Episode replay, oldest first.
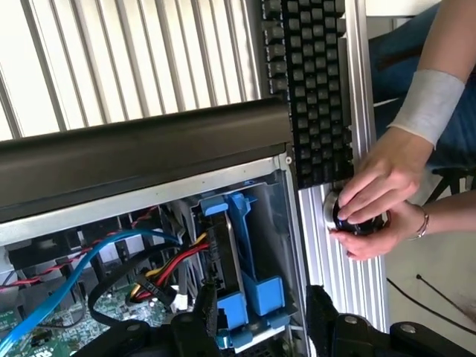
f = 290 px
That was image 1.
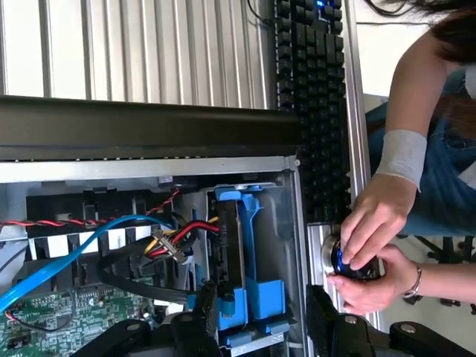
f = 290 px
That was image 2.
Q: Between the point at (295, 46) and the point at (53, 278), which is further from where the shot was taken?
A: point at (295, 46)
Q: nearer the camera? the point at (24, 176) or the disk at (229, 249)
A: point at (24, 176)
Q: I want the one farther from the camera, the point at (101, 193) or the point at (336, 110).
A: point at (336, 110)
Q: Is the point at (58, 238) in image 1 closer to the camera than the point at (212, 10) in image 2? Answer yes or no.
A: yes
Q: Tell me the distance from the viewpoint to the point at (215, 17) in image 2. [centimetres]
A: 39.6
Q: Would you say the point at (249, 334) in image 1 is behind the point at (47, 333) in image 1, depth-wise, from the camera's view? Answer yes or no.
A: no
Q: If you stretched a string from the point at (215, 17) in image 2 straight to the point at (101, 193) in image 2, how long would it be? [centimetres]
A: 29.9
